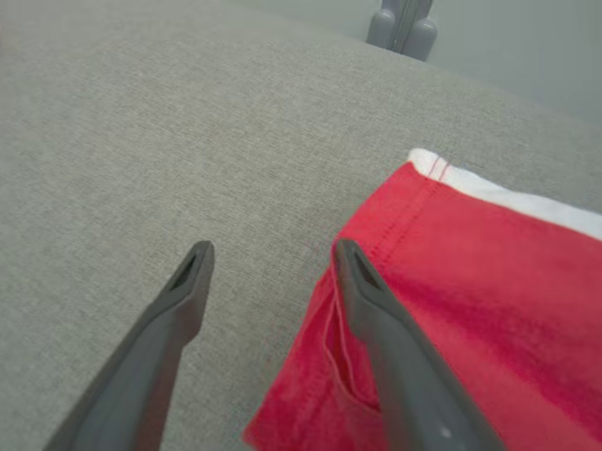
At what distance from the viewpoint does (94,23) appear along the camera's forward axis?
257 millimetres

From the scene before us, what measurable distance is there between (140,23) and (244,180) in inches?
8.05

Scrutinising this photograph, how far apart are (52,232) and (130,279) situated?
0.061 meters

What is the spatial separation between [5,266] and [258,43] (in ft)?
0.792

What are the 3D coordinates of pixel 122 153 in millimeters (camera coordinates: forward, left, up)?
(188, 116, 47)

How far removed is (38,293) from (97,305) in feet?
0.119

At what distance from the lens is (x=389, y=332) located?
76 millimetres

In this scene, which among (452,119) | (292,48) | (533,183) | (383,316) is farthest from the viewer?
(292,48)

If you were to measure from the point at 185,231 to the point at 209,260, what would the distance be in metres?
0.080

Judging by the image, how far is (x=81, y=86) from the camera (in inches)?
8.49

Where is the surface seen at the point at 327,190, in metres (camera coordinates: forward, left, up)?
(0.185, -0.015, 0.021)

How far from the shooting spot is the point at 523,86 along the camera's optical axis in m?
0.519

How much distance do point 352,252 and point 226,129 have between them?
0.465 ft

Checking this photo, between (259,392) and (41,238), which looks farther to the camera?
(41,238)

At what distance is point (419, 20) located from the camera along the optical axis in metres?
0.501

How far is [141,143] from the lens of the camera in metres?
0.192

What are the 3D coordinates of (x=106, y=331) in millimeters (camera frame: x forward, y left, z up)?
(143, 97, -53)

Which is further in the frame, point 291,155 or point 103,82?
point 103,82

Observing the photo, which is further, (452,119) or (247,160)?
(452,119)

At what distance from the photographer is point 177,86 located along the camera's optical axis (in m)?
0.220

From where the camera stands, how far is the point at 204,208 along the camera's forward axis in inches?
6.86

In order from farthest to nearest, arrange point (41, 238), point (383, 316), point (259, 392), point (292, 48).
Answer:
point (292, 48) > point (41, 238) > point (259, 392) > point (383, 316)

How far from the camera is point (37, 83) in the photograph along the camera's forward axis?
0.710ft
